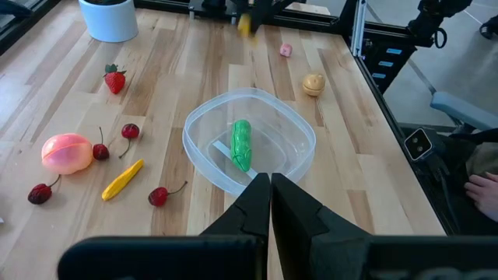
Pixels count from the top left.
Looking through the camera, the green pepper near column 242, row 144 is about 36.9 cm away.
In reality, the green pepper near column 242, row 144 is 3.1 cm wide.
